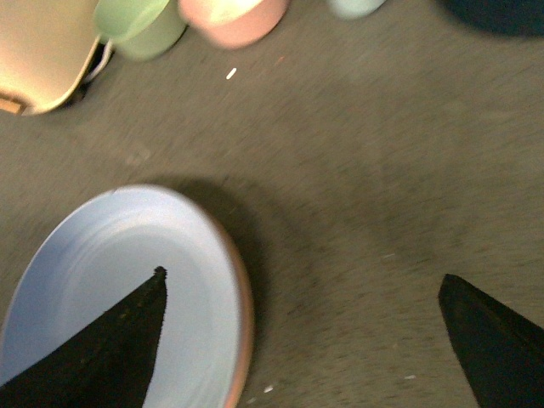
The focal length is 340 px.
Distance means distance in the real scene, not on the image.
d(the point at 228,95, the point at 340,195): 17cm
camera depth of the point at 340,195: 27cm
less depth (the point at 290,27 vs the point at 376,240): The point at 376,240
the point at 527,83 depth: 25cm
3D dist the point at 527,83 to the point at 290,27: 22cm
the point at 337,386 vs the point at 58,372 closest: The point at 58,372
